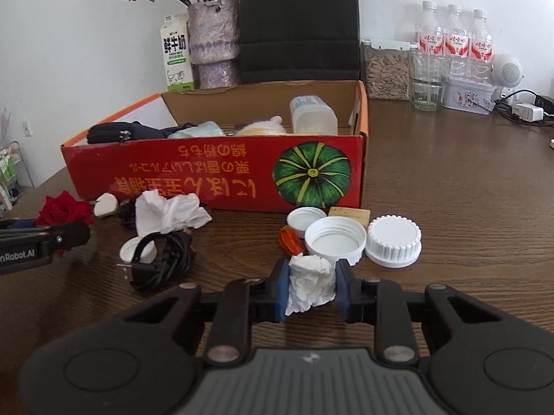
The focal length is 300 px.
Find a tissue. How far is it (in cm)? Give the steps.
Location: (312, 277)
Edge pixels: (309, 308), (314, 255)
Apparent span = sqrt((314 - 309)^2 + (308 - 255)^2) = 53 px
Actual span ≈ 2.4 cm
Depth = focal length * actual span / apparent span = 300 * 2.4 / 53 = 13.6 cm
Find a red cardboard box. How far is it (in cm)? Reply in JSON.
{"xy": [257, 172], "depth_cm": 22.6}
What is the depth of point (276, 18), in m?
0.537
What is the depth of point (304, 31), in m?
0.540
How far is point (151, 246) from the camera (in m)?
0.194
